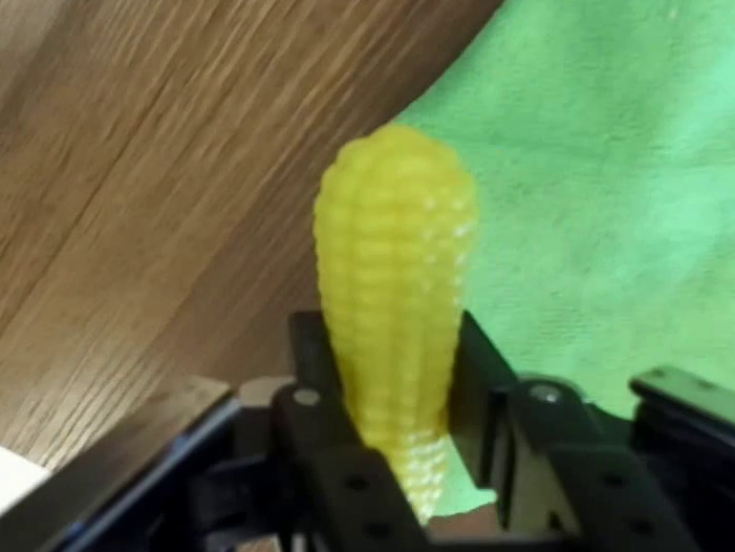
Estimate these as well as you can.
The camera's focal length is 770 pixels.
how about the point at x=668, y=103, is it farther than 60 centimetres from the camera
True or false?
false
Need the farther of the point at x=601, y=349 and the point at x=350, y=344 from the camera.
point at x=601, y=349
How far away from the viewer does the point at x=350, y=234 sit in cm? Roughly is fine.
15
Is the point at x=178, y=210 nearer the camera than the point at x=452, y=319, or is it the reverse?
point at x=452, y=319
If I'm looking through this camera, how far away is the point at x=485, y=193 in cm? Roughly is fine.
24
